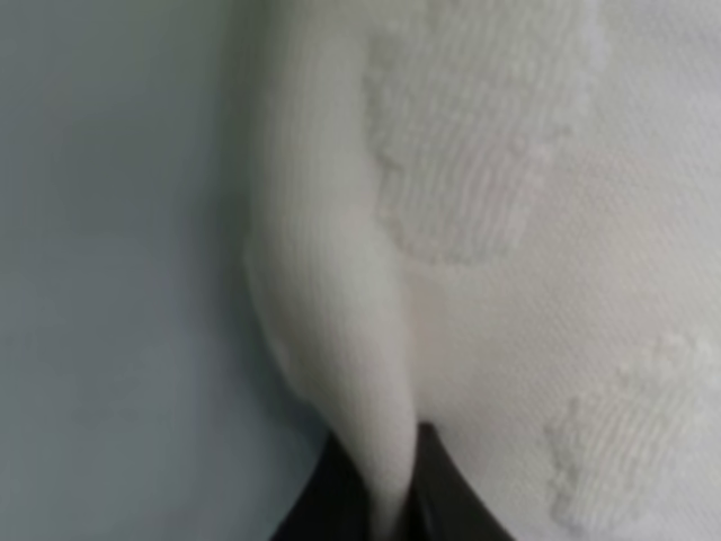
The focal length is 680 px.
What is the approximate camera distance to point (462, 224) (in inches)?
3.90

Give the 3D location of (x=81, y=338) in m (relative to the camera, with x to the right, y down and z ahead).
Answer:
(-0.043, 0.010, 0.107)

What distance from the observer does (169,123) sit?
9.5 centimetres

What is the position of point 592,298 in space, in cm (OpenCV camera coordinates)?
(3.5, 0.4, 10.5)

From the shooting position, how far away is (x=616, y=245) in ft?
0.338

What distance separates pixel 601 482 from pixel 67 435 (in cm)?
8.7

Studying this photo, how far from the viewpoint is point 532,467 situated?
0.111 m

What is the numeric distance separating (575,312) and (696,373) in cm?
2.2

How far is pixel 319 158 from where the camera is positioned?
94 mm

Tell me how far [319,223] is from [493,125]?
2.8 cm

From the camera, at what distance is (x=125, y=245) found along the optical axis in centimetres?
10.1

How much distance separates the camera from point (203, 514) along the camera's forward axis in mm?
120

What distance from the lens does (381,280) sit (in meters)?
0.099

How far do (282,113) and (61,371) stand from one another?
0.054 meters

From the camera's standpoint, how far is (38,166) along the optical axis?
9.6cm

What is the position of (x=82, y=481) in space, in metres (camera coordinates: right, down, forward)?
(-0.047, 0.035, 0.116)

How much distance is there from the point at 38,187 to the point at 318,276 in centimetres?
4.1
